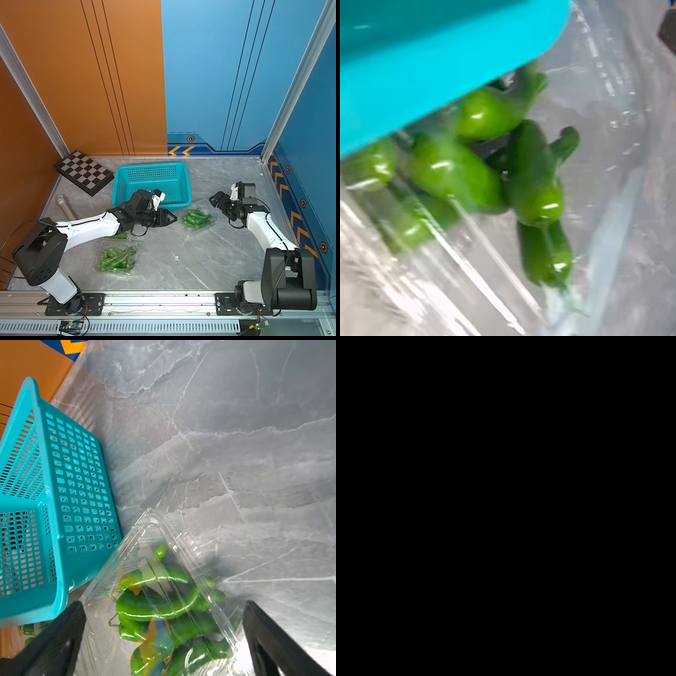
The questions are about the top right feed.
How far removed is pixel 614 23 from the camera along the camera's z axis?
0.396 metres

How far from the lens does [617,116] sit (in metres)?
0.390

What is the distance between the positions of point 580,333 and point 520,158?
171 millimetres

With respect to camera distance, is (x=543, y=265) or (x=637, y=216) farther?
(x=637, y=216)

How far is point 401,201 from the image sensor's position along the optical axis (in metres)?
0.182

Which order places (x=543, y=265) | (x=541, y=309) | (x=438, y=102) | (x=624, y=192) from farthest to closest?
(x=624, y=192), (x=541, y=309), (x=543, y=265), (x=438, y=102)

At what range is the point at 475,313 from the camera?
9.50 inches

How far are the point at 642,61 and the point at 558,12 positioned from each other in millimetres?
330

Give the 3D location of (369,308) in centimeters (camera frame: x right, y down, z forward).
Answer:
(-5.9, 5.5, 19.0)

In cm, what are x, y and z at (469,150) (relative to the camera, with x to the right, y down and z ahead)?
(-1.6, -0.6, 18.3)

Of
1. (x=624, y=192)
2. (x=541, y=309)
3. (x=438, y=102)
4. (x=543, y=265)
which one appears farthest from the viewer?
(x=624, y=192)

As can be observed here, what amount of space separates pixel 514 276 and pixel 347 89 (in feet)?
0.685

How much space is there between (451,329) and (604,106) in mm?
213

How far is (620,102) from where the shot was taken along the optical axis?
1.293 feet

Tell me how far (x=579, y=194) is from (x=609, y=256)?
2.39 inches

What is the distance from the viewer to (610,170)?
0.372 metres

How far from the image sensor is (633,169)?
403 mm

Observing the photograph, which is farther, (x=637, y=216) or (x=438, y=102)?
(x=637, y=216)

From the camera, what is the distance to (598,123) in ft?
1.188

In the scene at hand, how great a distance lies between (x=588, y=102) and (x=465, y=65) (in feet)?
0.873

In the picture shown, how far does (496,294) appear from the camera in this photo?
25.5 cm

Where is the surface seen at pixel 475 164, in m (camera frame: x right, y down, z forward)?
(-0.013, -0.001, 0.184)

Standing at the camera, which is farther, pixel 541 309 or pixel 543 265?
pixel 541 309
